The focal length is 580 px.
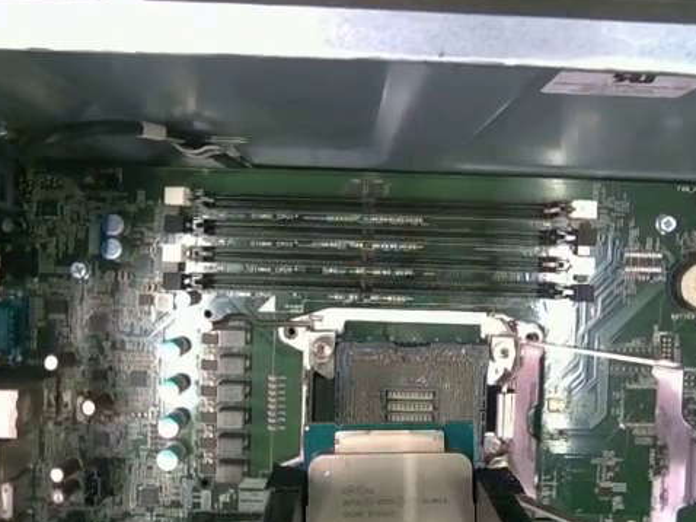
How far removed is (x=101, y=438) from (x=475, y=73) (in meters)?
0.197

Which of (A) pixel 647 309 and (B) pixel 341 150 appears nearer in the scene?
(B) pixel 341 150

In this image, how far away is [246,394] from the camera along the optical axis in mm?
224

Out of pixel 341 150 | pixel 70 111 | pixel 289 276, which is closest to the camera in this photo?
pixel 70 111

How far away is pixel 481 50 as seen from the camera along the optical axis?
7.6cm

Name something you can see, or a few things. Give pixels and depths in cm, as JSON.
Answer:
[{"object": "open socket", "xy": [408, 381], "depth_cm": 22.3}, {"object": "motherboard", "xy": [619, 289], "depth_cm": 22.7}]

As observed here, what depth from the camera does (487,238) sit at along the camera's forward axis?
0.733 ft

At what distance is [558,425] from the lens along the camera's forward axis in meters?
0.227

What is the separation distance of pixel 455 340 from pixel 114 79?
15.0 cm

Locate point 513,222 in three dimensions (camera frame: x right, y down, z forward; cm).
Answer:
(6.4, -1.5, 22.3)

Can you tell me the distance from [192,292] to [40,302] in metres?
0.062

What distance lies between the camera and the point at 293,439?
226mm

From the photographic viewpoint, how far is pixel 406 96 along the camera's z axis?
134mm

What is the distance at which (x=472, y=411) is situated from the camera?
224 mm

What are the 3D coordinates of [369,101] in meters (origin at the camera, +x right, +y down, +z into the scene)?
(0.005, -0.039, 0.141)

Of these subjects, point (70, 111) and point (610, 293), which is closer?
point (70, 111)

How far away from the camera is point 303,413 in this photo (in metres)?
0.225

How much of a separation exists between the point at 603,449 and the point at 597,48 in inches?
7.70
